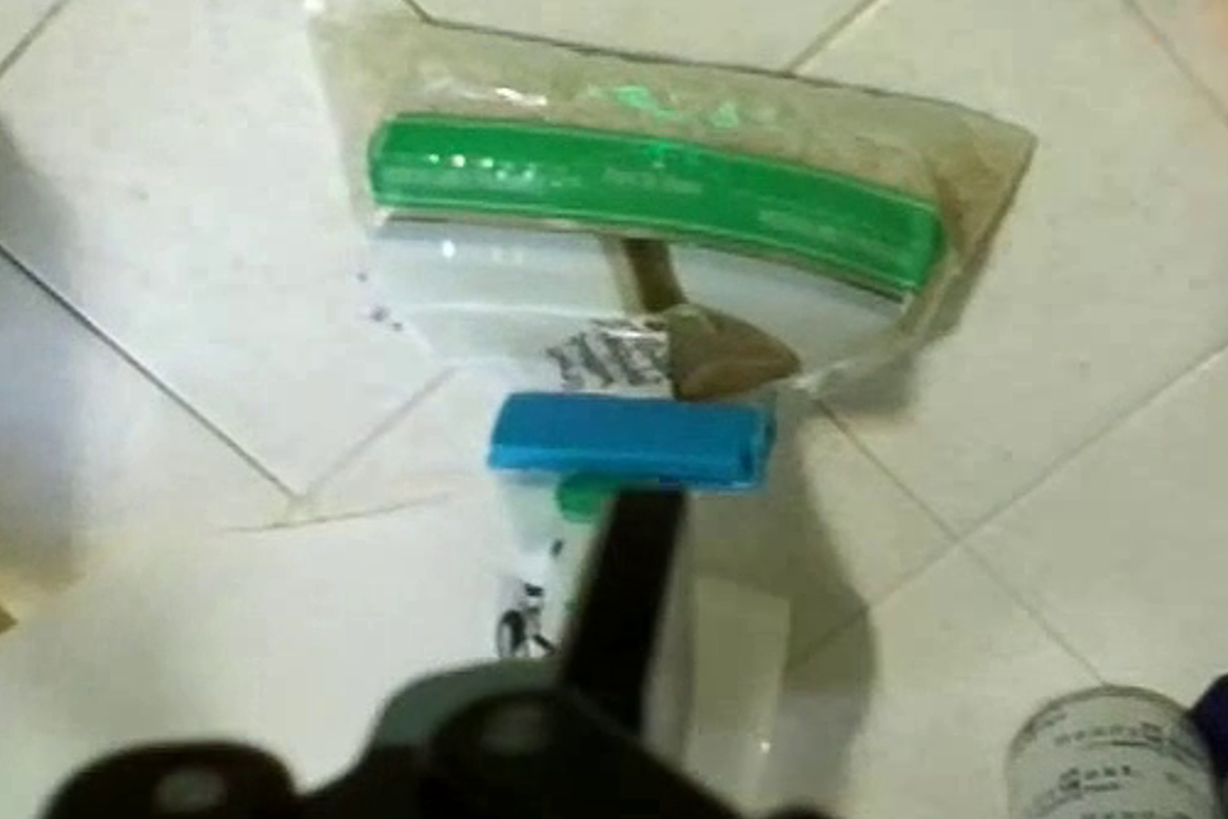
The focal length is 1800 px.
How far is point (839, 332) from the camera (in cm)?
34.6
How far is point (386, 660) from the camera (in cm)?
43.9
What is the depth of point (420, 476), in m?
0.417
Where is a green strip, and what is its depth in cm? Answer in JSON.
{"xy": [506, 170], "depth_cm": 34.0}
